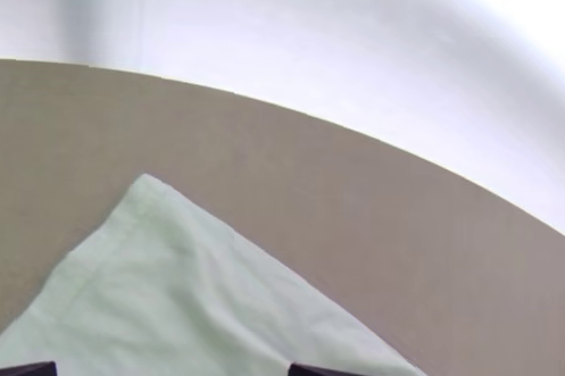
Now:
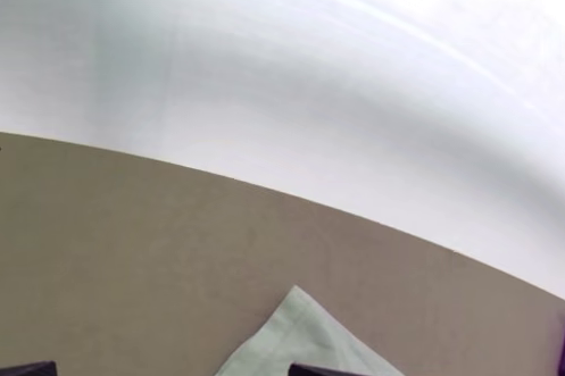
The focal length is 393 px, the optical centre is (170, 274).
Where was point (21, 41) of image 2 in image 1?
out of view
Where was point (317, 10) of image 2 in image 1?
out of view
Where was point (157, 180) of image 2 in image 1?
[122, 93]
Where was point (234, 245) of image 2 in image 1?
[218, 169]
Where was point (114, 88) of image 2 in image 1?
out of view
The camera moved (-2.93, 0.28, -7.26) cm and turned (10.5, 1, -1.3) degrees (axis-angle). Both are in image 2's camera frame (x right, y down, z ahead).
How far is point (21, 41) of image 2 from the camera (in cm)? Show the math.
In image 1: out of view, so can't triangulate
Depth by eye ≈ 33.8 cm
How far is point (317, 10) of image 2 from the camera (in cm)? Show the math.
In image 1: out of view, so can't triangulate
Depth by eye ≈ 26.7 cm
